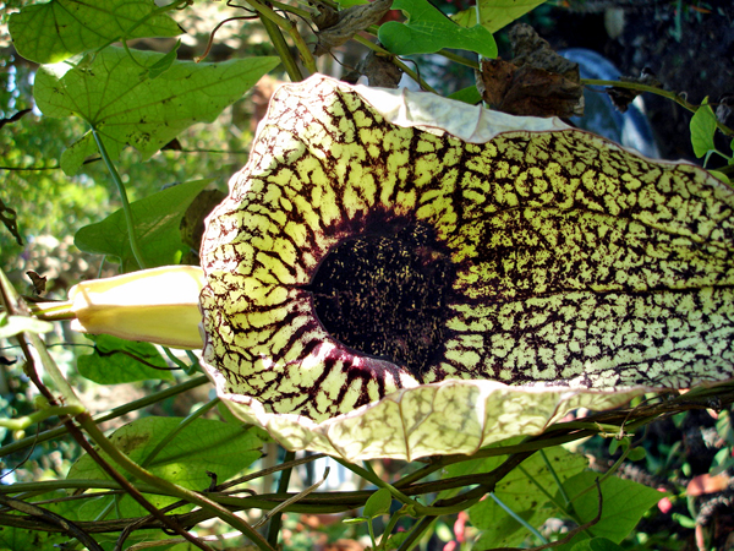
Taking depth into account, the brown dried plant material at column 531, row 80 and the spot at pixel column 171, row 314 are fourteen centimetres apart.
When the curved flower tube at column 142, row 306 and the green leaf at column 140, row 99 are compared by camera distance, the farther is the green leaf.
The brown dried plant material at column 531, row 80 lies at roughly twenty-seven centimetres from the camera.
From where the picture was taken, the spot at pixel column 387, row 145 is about twenty-five centimetres away.
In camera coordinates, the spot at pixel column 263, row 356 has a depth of twenty-five centimetres.
